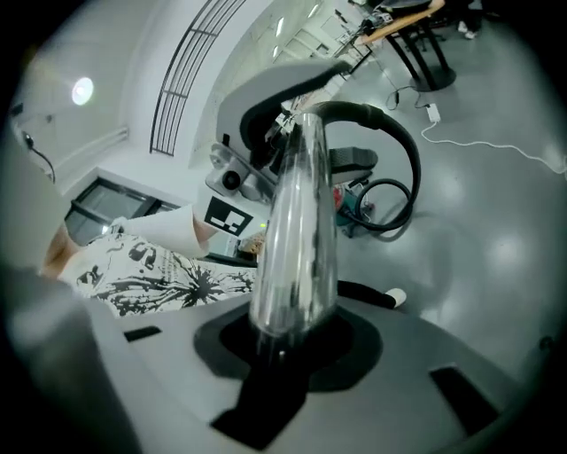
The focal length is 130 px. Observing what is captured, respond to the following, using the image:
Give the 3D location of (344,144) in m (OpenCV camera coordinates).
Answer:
(0.769, -1.124, 1.611)

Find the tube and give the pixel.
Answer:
(296, 231)

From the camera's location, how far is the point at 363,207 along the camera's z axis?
1076mm

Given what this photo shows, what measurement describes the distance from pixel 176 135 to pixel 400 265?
4.630m

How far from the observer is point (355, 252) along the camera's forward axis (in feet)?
3.618

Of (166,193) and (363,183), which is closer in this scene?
(363,183)

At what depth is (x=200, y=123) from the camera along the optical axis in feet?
7.810

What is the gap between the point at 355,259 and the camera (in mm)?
1085

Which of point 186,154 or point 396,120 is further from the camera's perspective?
point 186,154

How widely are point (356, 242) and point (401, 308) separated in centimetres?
63.5

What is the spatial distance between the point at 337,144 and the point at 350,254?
5.218ft

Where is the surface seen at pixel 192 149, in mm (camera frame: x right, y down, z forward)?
(-2436, -1933, 2713)

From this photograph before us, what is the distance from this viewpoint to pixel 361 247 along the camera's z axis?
3.500 ft

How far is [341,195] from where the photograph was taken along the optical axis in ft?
3.084

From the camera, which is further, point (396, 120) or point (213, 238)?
point (213, 238)

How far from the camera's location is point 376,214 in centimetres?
100.0

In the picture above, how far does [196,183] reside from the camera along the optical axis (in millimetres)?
2851

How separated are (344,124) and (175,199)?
3.496 metres
